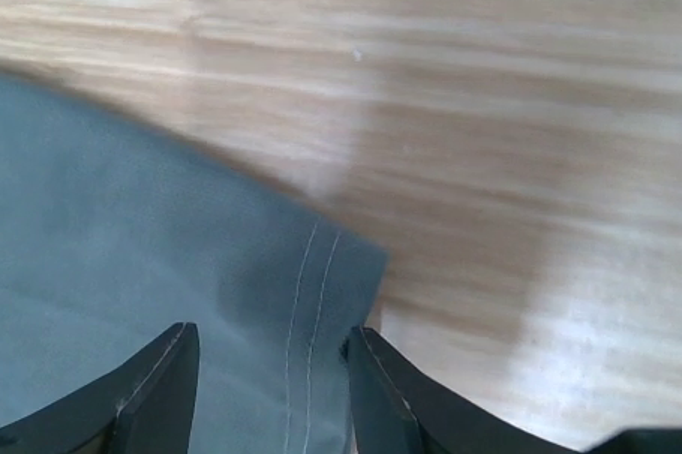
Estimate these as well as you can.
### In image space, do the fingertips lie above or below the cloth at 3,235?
below

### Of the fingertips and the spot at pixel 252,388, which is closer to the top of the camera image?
the fingertips

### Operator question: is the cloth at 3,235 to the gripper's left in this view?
yes

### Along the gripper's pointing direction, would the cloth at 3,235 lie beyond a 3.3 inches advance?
no

